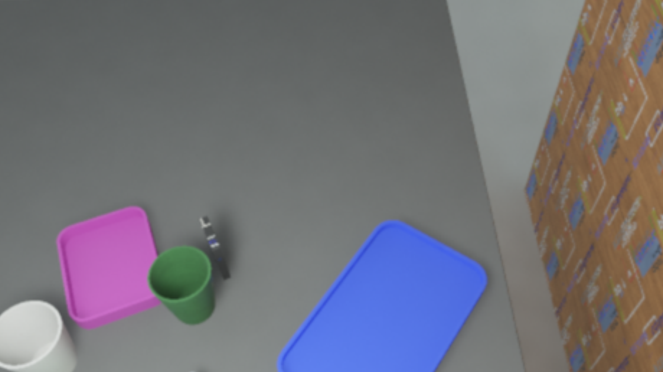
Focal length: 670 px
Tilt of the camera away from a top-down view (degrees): 35°
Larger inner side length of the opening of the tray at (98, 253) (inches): 6.1 inches
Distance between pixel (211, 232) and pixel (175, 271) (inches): 2.9 inches
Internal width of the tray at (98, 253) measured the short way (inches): 4.8 inches
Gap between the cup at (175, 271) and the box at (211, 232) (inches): 0.5 inches
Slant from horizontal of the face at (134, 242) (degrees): 0°
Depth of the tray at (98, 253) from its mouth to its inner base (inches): 0.9 inches
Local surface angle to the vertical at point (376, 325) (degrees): 90°
